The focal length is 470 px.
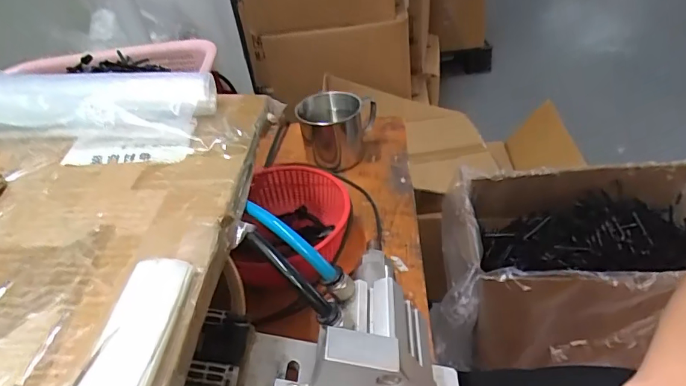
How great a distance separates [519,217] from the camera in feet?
3.45

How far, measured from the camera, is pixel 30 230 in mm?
265

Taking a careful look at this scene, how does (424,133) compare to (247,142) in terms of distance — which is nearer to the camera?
(247,142)

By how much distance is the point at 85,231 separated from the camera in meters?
0.26

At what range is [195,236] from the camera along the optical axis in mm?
247

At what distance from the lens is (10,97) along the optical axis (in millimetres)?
325

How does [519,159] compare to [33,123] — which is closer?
[33,123]

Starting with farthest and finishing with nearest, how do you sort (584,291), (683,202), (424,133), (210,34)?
(210,34)
(424,133)
(683,202)
(584,291)

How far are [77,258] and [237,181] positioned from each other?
0.314 feet

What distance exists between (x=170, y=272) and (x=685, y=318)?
0.982 feet

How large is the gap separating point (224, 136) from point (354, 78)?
1303 mm

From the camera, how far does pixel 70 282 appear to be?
0.23 meters

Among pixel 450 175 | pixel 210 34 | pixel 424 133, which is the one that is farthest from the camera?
pixel 210 34

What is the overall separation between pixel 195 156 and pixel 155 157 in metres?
0.03

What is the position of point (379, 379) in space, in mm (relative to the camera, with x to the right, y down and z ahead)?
(18, 92, 233)

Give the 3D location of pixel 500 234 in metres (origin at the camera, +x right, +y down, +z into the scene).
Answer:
(0.346, 0.092, 1.038)

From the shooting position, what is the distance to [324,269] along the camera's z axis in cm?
26.9

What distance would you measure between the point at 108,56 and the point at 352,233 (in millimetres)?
402

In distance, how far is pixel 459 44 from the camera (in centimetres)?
228.5

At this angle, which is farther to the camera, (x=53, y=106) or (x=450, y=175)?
(x=450, y=175)

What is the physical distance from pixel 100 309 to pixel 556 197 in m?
0.95

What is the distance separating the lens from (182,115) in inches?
13.11

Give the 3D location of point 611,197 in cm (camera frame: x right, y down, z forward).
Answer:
(55.8, 0.9, 98.2)
